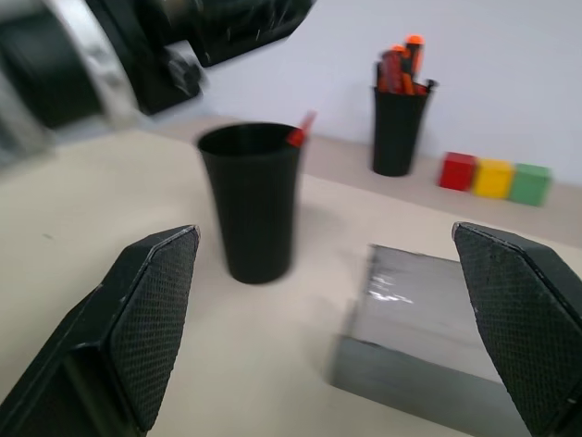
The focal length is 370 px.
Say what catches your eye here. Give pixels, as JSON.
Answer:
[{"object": "case", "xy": [432, 319]}]

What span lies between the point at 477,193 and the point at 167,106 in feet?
1.39

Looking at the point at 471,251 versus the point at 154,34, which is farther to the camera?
the point at 154,34

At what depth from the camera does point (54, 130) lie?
14.3cm

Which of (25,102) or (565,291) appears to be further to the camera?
(25,102)

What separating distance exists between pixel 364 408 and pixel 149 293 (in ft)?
0.58

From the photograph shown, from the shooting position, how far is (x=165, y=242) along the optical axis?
0.267 ft

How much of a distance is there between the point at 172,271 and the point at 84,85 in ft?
0.32

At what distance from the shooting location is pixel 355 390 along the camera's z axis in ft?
0.69

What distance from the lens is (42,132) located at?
5.49 inches

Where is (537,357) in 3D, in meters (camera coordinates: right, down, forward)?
(0.045, 0.026, 0.067)

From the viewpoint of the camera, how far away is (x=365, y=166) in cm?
54.8

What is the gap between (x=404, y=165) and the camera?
1.675ft

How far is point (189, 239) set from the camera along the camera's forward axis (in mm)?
98

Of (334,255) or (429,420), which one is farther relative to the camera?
(334,255)

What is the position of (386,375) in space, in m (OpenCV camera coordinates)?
(0.051, 0.085, 0.196)

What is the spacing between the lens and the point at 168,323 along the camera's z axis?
78 millimetres

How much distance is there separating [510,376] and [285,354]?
0.577 feet
